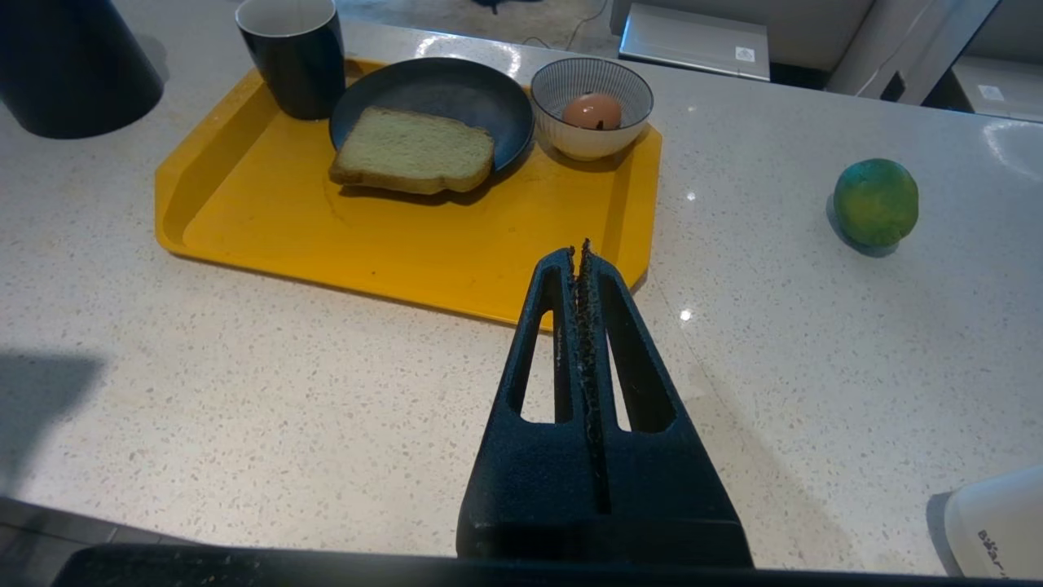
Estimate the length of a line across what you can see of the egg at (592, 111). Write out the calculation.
Real size ≈ 5.6 cm
Endpoints: (563, 111), (621, 111)
Size in the image = 621 − 563 = 58 px
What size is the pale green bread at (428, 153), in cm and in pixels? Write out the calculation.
Real size ≈ 13.6 cm
Endpoints: (344, 143), (492, 162)
Size in the image = √((492 − 344)² + (162 − 143)²) = 149 px
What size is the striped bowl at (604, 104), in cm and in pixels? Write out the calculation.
Real size ≈ 11.2 cm
Endpoints: (536, 117), (652, 96)
Size in the image = √((652 − 536)² + (117 − 96)²) = 118 px
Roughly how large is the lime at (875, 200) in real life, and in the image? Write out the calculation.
Real size ≈ 7.6 cm
Endpoints: (875, 159), (875, 246)
Size in the image = 246 − 159 = 87 px
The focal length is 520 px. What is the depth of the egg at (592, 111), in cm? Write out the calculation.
Distance = focal length × real size / size in the image = 520 × 5.6 / 58 = 50.2 cm
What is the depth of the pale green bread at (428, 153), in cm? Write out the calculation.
Distance = focal length × real size / size in the image = 520 × 13.6 / 149 = 47.5 cm
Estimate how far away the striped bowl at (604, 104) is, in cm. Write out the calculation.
Distance = focal length × real size / size in the image = 520 × 11.2 / 118 = 49.4 cm
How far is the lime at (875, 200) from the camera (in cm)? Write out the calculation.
Distance = focal length × real size / size in the image = 520 × 7.6 / 87 = 45.4 cm
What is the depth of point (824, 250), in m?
0.465
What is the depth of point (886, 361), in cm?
40.3
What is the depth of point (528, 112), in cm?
52.3
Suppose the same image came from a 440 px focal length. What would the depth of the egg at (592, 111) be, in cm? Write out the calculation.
Distance = focal length × real size / size in the image = 440 × 5.6 / 58 = 42.5 cm
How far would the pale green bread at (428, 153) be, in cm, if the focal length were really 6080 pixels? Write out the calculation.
Distance = focal length × real size / size in the image = 6080 × 13.6 / 149 = 555.0 cm
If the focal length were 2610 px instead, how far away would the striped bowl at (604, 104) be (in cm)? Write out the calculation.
Distance = focal length × real size / size in the image = 2610 × 11.2 / 118 = 247.7 cm
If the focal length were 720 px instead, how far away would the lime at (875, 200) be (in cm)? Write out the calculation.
Distance = focal length × real size / size in the image = 720 × 7.6 / 87 = 62.9 cm
